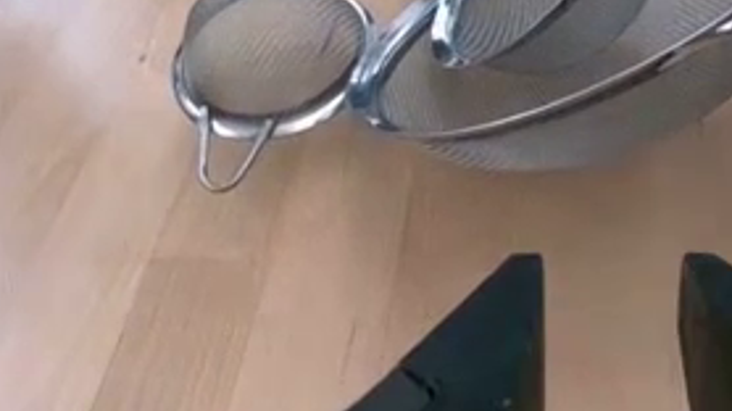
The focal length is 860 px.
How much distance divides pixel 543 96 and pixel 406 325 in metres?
0.091

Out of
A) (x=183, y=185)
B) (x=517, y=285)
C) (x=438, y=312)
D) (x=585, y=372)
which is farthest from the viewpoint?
(x=183, y=185)

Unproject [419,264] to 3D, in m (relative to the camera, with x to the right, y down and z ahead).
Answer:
(0.020, 0.021, 0.309)

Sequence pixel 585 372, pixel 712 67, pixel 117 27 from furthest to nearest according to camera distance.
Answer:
pixel 117 27
pixel 585 372
pixel 712 67

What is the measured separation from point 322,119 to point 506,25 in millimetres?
83

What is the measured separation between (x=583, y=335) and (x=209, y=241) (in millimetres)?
147

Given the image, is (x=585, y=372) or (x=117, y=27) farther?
(x=117, y=27)

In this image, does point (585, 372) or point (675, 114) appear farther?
point (585, 372)

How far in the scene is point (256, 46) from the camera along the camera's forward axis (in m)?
0.354

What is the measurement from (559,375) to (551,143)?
0.259ft

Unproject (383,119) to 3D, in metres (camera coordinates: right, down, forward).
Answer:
(0.007, -0.029, 0.290)

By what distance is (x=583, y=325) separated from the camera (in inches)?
10.88

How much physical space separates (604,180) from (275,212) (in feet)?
0.414

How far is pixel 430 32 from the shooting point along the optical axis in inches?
13.73

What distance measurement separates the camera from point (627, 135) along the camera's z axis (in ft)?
0.793

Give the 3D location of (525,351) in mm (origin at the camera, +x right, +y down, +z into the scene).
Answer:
(14, 13, 75)

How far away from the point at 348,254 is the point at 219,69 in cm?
9.3

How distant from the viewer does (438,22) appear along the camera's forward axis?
34.2 centimetres

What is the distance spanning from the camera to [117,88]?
41.5 centimetres

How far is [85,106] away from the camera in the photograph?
0.411 m

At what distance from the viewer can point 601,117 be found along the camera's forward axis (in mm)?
228

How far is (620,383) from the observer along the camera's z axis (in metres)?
0.260
